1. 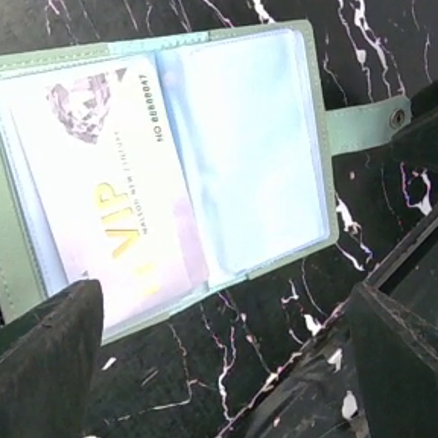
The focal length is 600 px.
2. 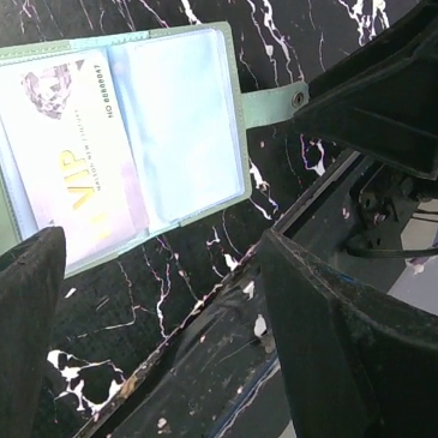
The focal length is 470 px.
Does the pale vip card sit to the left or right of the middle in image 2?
left
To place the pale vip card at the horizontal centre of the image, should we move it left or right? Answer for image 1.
right
